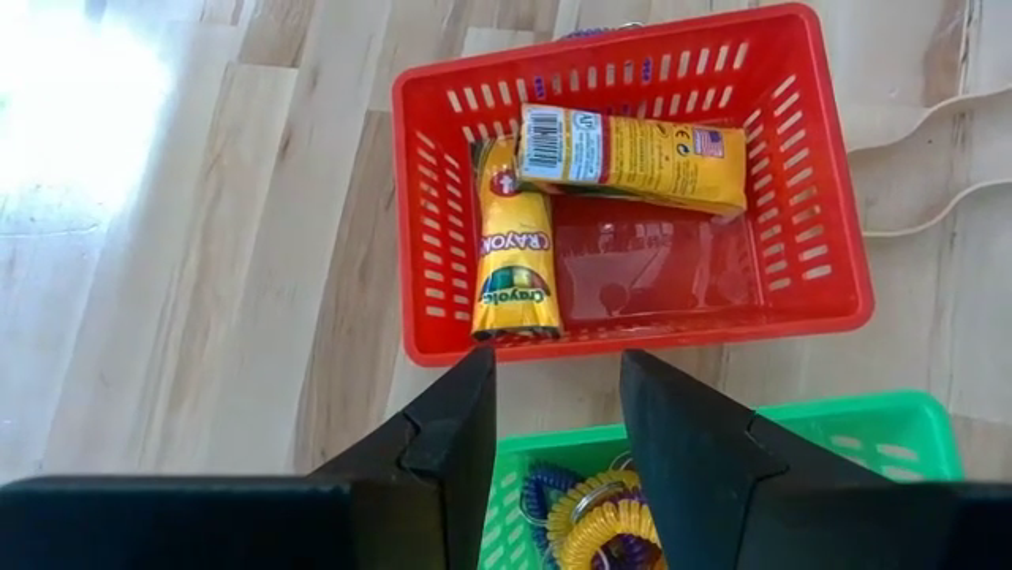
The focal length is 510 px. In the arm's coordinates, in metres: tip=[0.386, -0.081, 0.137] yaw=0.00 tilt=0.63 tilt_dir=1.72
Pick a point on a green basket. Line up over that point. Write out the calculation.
Green basket: at (887, 429)
Spot straight below the gripper: (563, 405)
Gap right in the image ≈ 0.105 m
Gap up in the image ≈ -0.011 m
Image right, in the arm's axes = (cos(yaw), sin(yaw)) = (cos(0.00), sin(0.00)) = (1.000, 0.000)
Image up, in the arm's axes = (-sin(yaw), cos(yaw)) = (0.000, 1.000)
Move = gap right × image right + gap up × image up = 0.105 × (1.000, 0.000) + (-0.011) × (0.000, 1.000) = (0.105, -0.011) m
Target = tip + move = (0.386, -0.081) + (0.105, -0.011) = (0.491, -0.092) m
Distance to move = √(0.105² + (-0.011)²) = 0.106 m
Already lined up (within 0.02 m)? 0.106 ≥ 0.02, so no
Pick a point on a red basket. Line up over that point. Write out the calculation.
Red basket: at (680, 277)
Spot straight below the gripper: (563, 405)
Gap right in the image ≈ 0.052 m
Gap up in the image ≈ 0.053 m
Image right, in the arm's axes = (cos(yaw), sin(yaw)) = (cos(0.00), sin(0.00)) = (1.000, 0.000)
Image up, in the arm's axes = (-sin(yaw), cos(yaw)) = (0.000, 1.000)
Move = gap right × image right + gap up × image up = 0.052 × (1.000, 0.000) + 0.053 × (0.000, 1.000) = (0.052, 0.053) m
Target = tip + move = (0.386, -0.081) + (0.052, 0.053) = (0.438, -0.028) m
Distance to move = √(0.052² + 0.053²) = 0.074 m
Already lined up (within 0.02 m)? 0.074 ≥ 0.02, so no
